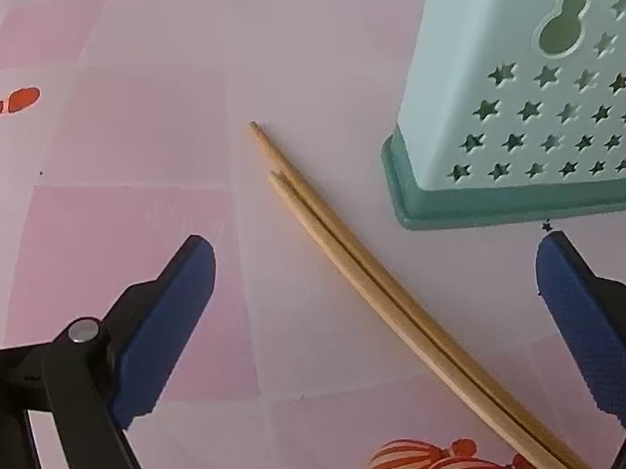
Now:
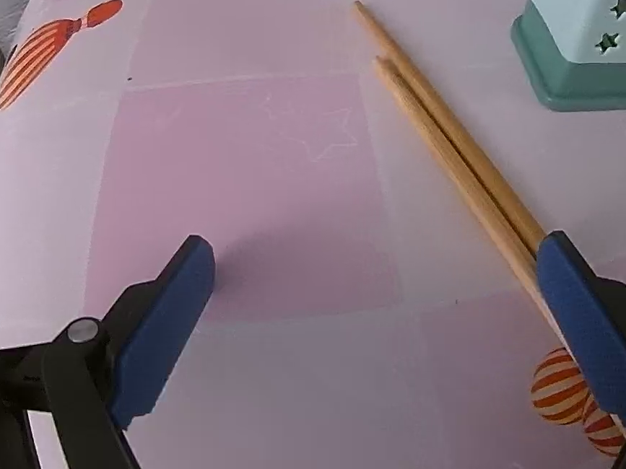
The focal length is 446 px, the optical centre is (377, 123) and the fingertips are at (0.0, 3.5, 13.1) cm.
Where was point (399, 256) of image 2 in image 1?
[257, 355]
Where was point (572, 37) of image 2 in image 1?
[424, 169]
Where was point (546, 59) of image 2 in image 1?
[406, 183]
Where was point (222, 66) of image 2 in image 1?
[122, 170]
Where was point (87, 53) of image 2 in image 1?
[6, 140]
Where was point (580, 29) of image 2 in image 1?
[431, 162]
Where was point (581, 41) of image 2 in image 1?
[432, 172]
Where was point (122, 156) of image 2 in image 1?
[32, 245]
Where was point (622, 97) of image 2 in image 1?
[480, 215]
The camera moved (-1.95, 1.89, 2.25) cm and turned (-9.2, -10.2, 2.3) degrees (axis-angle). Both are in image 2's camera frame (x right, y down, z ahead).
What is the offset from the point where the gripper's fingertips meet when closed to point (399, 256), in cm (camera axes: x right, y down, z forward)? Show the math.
In image 1: (257, 355)
Lens distortion: too large to triangulate
Depth by eye ≈ 12.7 cm
Right of the camera = (x − centre x) × depth / focal length = (399 − 377) × 12.7 / 446 = 0.6 cm
Down from the camera = (y − centre y) × depth / focal length = (256 − 123) × 12.7 / 446 = 3.8 cm
Offset = (right, down, depth) − fingertips = (0.6, 3.8, 12.7) − (0.0, 3.5, 13.1) = (0.6, 0.3, -0.4) cm
Would the fingertips close on that exact spot? yes
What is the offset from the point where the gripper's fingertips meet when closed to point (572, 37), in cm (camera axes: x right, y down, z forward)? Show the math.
In image 1: (424, 169)
Lens distortion: too large to triangulate
Depth by eye ≈ 14.4 cm
Right of the camera ≈ 6.9 cm
Down from the camera ≈ -3.0 cm
Offset = (right, down, depth) − fingertips = (6.9, -3.0, 14.4) − (0.0, 3.5, 13.1) = (6.9, -6.5, 1.3) cm
Would the fingertips close on that exact spot? no
